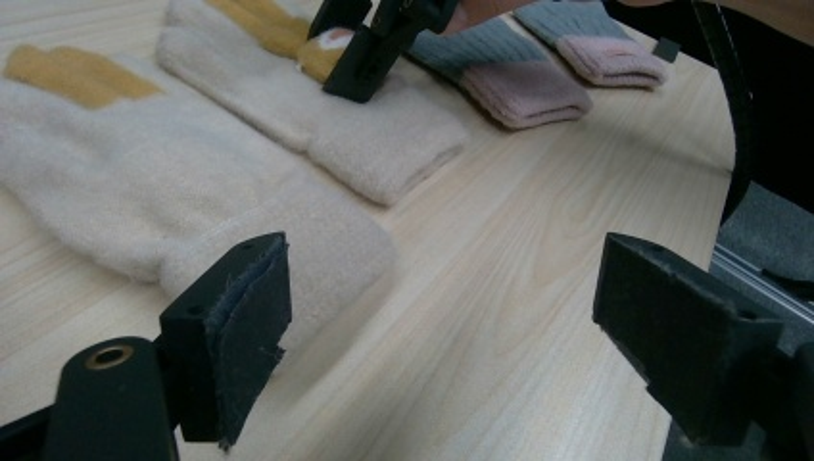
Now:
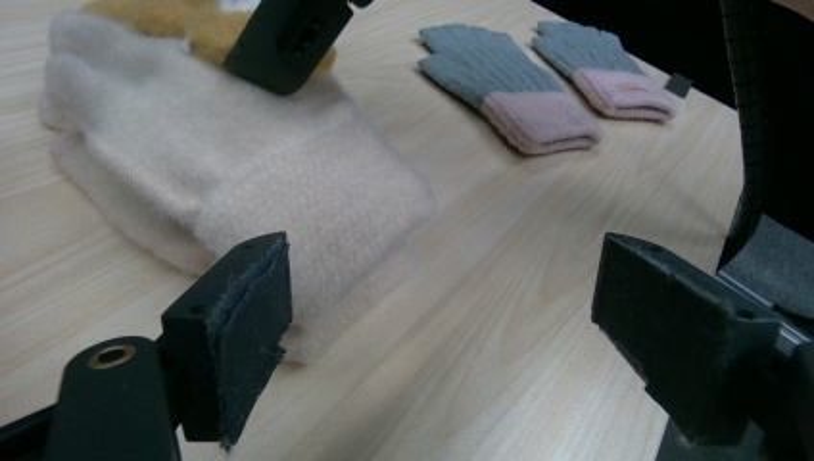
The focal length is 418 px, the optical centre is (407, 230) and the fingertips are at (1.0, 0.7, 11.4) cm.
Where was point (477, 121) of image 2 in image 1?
[456, 96]
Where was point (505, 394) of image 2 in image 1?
[500, 391]
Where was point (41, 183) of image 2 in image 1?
out of view
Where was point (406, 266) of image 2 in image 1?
[384, 256]
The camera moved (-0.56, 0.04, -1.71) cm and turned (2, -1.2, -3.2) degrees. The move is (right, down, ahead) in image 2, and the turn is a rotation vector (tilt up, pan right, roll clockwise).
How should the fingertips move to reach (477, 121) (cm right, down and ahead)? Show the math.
Same point in image 1: (456, 96)
Lens distortion: small
With the camera's turn undone = (456, 96) rotated by (-2, 1.2, 3.2) degrees = (471, 115)
Parallax in x = 471 - 477 = -6 px, too small to triangulate
Depth ≈ 28.8 cm
Right of the camera = (x - centre x) * depth / focal length = (477 - 407) * 28.8 / 418 = 4.8 cm
Down from the camera = (y - centre y) * depth / focal length = (121 - 230) * 28.8 / 418 = -7.5 cm
From the fingertips = (right, down, depth) - fingertips = (4.8, -7.5, 28.8) - (1.0, 0.7, 11.4) = (3.8, -8.2, 17.4) cm
Would closing now pinch that exact spot? no
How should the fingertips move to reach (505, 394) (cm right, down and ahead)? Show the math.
Same point in image 1: (500, 391)
Lens distortion: small
With the camera's turn undone = (500, 391) rotated by (-2, 1.2, 3.2) degrees = (501, 414)
Parallax in y = 414 - 394 = 20 px
Pixels from centre = 414 - 230 = 184 px
Depth = (focal length * move down - pixels from centre * move ahead) / parallax = (418 * 0.04 - 184 * (-1.71)) / 20 = (16.72 - (-314.64)) / 20 = 331.36 / 20 = 16.6 cm
Right of the camera = (x - centre x) * depth / focal length = (505 - 407) * 16.6 / 418 = 3.9 cm
Down from the camera = (y - centre y) * depth / focal length = (394 - 230) * 16.6 / 418 = 6.5 cm
From the fingertips = (right, down, depth) - fingertips = (3.9, 6.5, 16.6) - (1.0, 0.7, 11.4) = (2.9, 5.8, 5.2) cm
Would closing now pinch that exact spot? no
